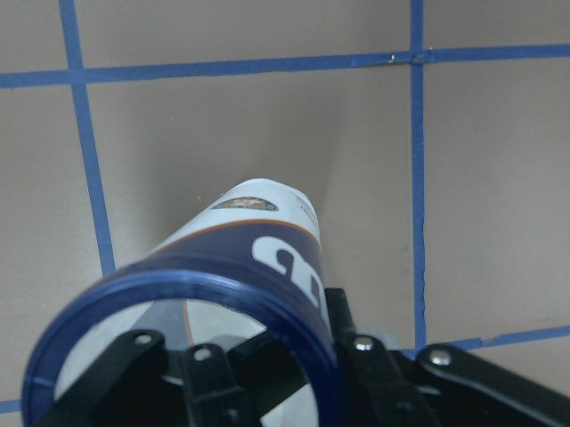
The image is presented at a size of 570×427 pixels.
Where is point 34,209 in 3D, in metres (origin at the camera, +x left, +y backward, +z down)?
(0.183, -0.295, -0.002)

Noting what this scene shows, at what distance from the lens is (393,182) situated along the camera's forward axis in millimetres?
323

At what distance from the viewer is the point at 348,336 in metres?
0.123

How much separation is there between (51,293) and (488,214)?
0.343 meters

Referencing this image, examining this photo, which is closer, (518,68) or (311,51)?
(311,51)

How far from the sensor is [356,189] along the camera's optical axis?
1.053 ft

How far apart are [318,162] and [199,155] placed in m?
0.088

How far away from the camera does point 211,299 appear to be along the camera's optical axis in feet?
0.350

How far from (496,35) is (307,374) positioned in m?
0.308

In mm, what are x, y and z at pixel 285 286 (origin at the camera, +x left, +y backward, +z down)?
(2, -117, 21)

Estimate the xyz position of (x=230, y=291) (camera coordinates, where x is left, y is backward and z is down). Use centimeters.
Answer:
(1.6, -10.6, 2.0)

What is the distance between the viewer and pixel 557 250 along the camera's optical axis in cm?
35.1

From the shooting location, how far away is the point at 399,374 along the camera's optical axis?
0.100 m

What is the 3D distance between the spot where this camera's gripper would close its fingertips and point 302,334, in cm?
5.1

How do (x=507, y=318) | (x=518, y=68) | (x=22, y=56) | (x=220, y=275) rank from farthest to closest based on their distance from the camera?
1. (x=507, y=318)
2. (x=518, y=68)
3. (x=22, y=56)
4. (x=220, y=275)

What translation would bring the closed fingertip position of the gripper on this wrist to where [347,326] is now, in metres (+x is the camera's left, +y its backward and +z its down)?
(-0.007, 0.023, -0.001)

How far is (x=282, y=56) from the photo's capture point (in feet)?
0.978

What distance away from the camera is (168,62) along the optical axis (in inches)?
11.40

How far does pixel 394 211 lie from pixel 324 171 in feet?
0.211

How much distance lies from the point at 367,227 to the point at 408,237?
35mm

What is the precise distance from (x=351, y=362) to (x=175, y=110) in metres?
0.238

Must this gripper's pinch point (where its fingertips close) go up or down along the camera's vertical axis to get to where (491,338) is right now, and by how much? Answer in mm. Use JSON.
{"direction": "down", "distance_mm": 70}

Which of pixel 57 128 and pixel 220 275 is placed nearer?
pixel 220 275

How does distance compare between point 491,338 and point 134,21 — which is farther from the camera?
point 491,338

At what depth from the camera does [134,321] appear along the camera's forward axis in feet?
0.524

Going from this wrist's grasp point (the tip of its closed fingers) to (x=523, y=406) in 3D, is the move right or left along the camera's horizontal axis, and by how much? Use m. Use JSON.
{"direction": "right", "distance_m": 0.040}

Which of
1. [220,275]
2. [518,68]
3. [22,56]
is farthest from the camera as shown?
[518,68]
